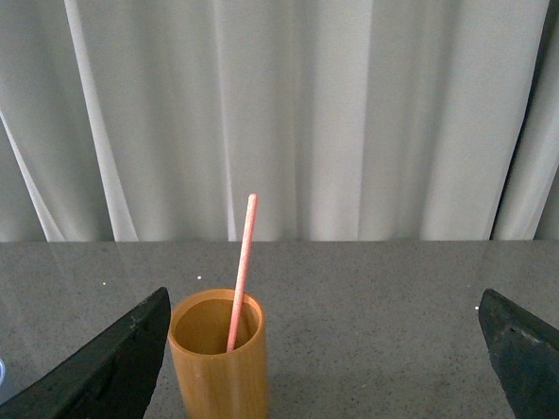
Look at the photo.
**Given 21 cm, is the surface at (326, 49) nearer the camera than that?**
no

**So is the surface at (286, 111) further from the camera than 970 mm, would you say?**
no

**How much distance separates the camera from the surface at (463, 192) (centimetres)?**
59.9 cm

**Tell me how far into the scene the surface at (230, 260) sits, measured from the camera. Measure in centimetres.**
60.6 cm

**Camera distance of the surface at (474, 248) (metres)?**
0.613 m

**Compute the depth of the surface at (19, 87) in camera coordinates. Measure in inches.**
21.3 in

